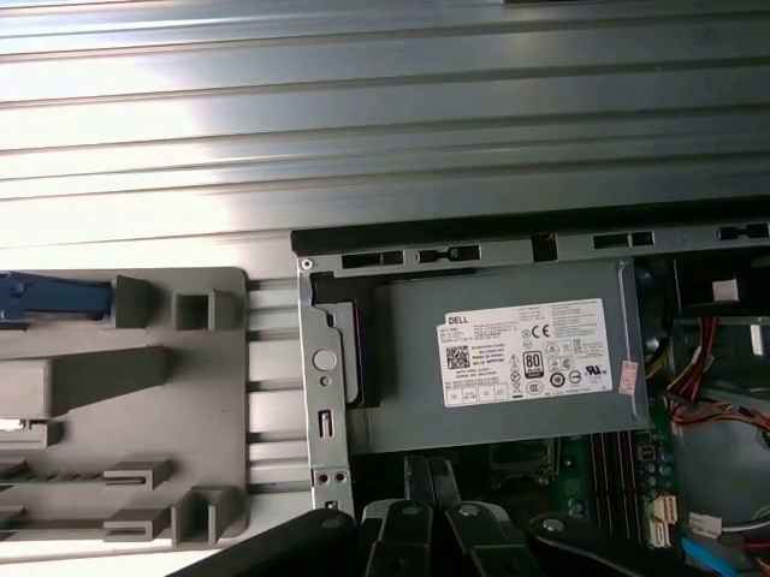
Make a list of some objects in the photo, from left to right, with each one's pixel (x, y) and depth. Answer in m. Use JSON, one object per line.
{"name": "blue plastic part", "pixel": [22, 295], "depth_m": 0.249}
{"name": "gray plastic tray", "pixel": [195, 418], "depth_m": 0.364}
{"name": "gray power supply unit", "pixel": [509, 354], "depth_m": 0.217}

